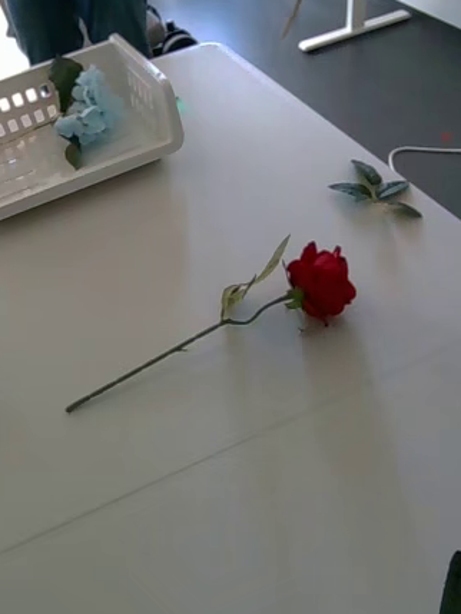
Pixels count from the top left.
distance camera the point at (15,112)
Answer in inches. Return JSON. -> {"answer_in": 38}
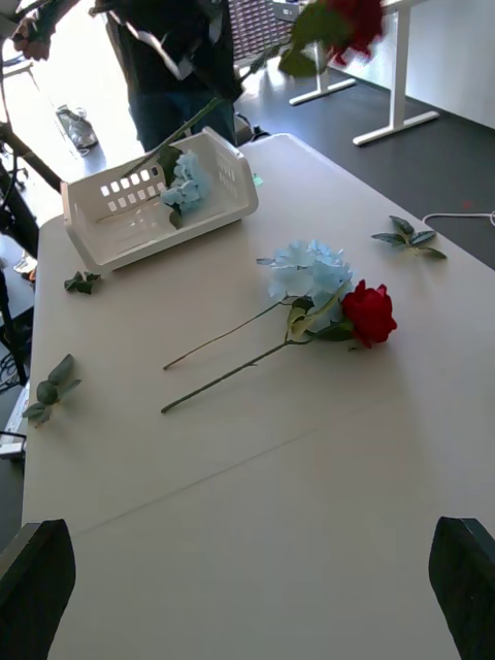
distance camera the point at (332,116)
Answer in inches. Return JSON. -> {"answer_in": 122}
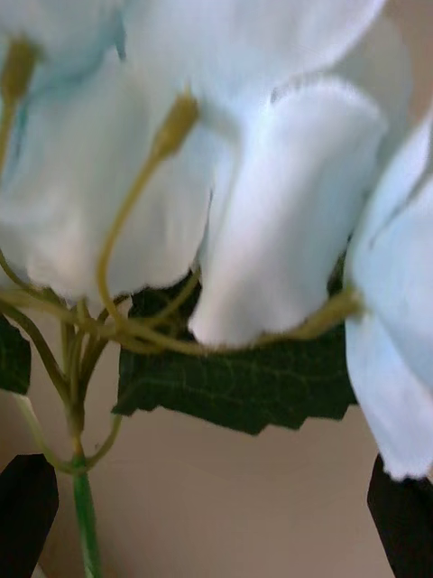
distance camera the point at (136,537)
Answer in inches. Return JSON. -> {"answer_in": 5}
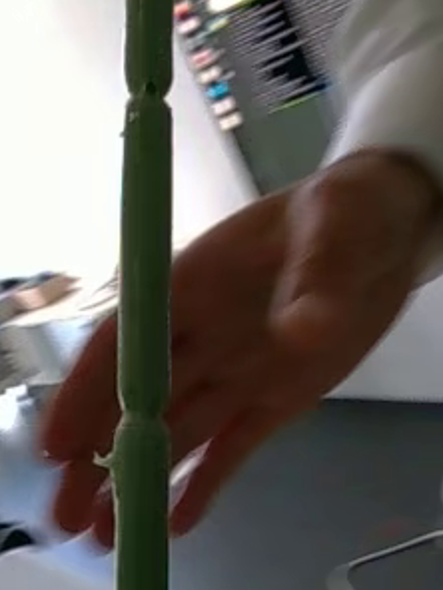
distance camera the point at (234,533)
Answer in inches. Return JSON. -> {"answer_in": 94}
